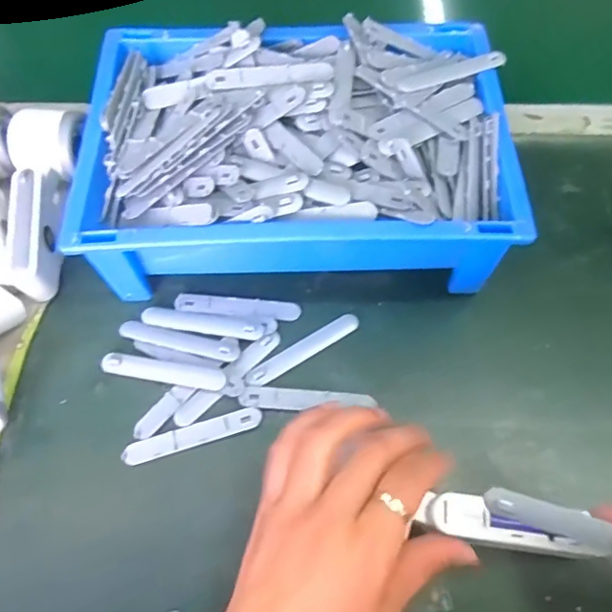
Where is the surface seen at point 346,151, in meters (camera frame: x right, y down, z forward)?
(0.029, -0.109, 0.378)

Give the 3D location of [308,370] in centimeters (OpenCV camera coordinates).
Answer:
(0.2, 4.7, 39.2)

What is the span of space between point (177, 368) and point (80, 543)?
0.127 meters

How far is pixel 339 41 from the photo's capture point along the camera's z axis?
16.38 inches

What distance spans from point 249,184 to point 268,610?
0.251 metres

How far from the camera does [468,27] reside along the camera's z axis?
1.413 ft

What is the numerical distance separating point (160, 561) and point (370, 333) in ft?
0.695

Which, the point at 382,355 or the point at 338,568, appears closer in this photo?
the point at 338,568

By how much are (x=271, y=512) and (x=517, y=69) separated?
1.496m

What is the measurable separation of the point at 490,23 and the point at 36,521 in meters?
1.505

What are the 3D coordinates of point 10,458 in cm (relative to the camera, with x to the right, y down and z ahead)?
(-20.3, 10.4, 36.6)

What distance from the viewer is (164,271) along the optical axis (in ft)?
1.315

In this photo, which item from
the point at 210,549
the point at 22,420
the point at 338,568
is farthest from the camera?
the point at 22,420

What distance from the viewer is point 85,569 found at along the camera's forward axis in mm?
334

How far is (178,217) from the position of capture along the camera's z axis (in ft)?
1.166

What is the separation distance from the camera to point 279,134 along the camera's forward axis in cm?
38.3

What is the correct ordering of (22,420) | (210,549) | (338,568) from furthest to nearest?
(22,420) > (210,549) > (338,568)

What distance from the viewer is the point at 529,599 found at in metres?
0.326

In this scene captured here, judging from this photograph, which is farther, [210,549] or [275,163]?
[275,163]

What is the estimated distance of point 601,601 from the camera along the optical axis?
312 millimetres

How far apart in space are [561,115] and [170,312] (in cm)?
40.2

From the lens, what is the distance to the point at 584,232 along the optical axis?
1.456ft

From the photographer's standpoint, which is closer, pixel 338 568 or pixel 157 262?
pixel 338 568
